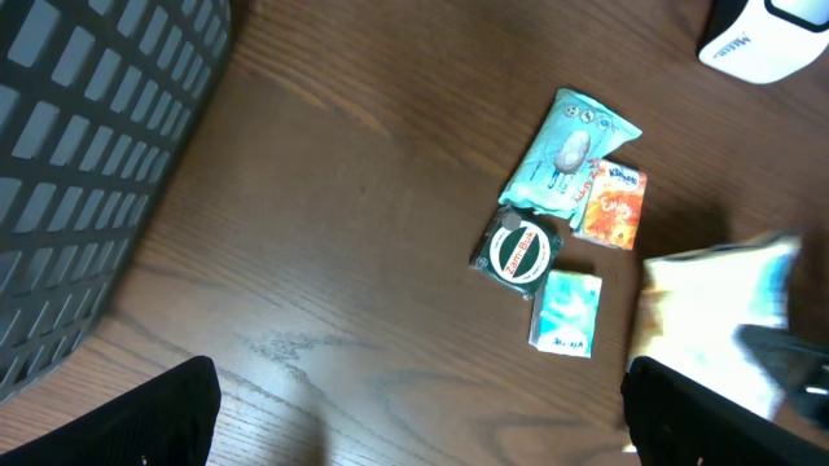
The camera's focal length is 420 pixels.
(1) If y counts upward from the bottom of the image, does max(y of the white barcode scanner, y of the small orange packet seen at (609,225)) equal the y of the white barcode scanner? Return JSON.
Solution: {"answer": "yes"}
(2) To bring the small orange packet seen at (609,225) toward the white barcode scanner, should the gripper drag it leftward in the image? Return JSON.
Solution: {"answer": "no"}
(3) Poking the small orange packet seen at (609,225) so it moves away from the image's vertical centre line: right or left side? Return JSON.
Solution: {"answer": "left"}
